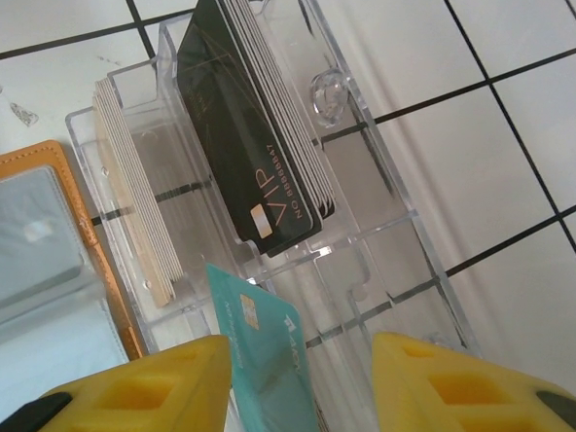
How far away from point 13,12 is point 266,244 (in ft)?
0.639

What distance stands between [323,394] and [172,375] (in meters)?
0.142

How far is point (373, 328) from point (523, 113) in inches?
6.99

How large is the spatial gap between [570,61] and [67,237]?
340 millimetres

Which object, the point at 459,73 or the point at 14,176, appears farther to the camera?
the point at 459,73

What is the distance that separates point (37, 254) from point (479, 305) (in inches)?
9.09

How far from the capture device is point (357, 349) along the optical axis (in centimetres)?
20.2

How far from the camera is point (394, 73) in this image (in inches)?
9.44

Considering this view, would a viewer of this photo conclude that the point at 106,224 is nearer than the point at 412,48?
Yes

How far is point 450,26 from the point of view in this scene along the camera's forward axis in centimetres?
25.6

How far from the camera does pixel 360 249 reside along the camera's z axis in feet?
0.698

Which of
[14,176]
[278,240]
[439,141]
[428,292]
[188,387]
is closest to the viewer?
[188,387]

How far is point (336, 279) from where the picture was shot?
207 millimetres

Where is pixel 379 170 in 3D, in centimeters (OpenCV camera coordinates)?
(5.4, -2.7, 22.4)

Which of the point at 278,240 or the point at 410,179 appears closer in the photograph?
the point at 278,240

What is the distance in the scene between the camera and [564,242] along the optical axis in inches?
9.38

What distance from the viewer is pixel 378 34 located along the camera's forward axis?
0.798 ft

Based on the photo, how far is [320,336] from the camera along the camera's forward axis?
0.653 feet

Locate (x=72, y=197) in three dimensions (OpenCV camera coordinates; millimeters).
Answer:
(-104, -9, 186)

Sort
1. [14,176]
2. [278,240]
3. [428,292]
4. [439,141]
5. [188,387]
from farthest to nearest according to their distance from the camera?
[439,141], [428,292], [14,176], [278,240], [188,387]

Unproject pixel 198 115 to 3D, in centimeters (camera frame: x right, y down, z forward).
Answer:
(-3.4, -3.8, 14.6)

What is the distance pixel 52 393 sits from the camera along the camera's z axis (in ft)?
0.219

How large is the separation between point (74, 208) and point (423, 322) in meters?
0.190
